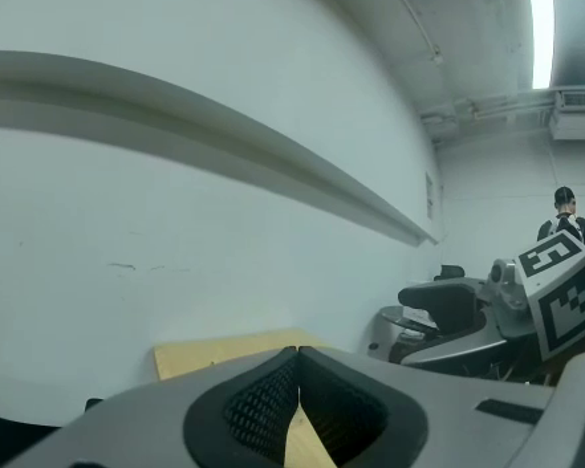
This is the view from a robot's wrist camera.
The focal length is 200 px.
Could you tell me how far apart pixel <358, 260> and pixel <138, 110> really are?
133.0 centimetres.
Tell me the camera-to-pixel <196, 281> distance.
61.8 centimetres.
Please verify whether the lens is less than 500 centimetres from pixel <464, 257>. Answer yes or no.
Yes.
